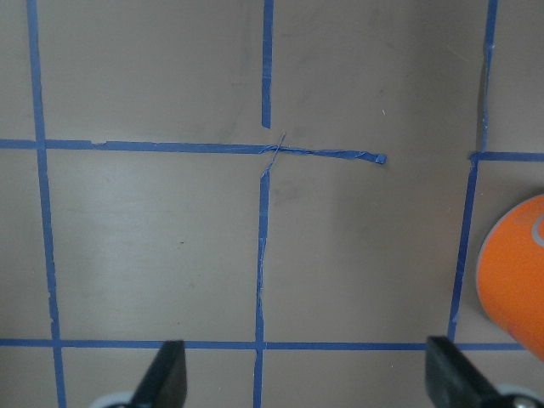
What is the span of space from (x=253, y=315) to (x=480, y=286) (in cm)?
26.4

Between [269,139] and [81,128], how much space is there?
204 millimetres

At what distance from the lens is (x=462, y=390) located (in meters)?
0.117

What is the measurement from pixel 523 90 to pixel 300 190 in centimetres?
26.8

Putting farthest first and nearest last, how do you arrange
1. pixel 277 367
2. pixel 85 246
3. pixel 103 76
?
pixel 277 367 → pixel 85 246 → pixel 103 76

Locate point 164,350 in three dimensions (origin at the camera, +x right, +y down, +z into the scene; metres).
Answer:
(-0.038, 0.050, 0.136)

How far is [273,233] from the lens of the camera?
452mm

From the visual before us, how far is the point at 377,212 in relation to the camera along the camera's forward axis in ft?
1.482

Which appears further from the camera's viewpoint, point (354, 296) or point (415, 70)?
point (354, 296)

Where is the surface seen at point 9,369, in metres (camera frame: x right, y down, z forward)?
(-0.318, 0.198, 0.473)

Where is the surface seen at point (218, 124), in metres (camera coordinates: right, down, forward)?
(-0.059, -0.088, 0.428)

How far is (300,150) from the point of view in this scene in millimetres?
436

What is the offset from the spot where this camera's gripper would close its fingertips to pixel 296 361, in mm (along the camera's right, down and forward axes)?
(16, 134, 323)

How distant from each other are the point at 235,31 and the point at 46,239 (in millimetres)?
311

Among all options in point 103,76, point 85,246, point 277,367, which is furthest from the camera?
point 277,367

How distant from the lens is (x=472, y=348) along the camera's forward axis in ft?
1.602

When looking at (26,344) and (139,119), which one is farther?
(26,344)

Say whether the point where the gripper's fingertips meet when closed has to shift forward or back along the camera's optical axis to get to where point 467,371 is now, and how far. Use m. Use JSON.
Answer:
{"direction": "back", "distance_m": 0.042}

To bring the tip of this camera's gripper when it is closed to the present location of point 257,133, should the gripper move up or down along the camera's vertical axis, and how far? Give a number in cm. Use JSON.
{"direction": "up", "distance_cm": 13.6}

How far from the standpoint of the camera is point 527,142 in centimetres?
44.2

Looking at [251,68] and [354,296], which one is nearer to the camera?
[251,68]

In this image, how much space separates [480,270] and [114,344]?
0.437m

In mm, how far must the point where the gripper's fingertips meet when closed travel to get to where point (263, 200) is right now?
292

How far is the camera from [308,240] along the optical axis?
455 mm

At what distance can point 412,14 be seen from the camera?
0.413 m

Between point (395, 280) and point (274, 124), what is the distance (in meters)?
0.231

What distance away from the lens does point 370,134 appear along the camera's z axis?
43.5 centimetres
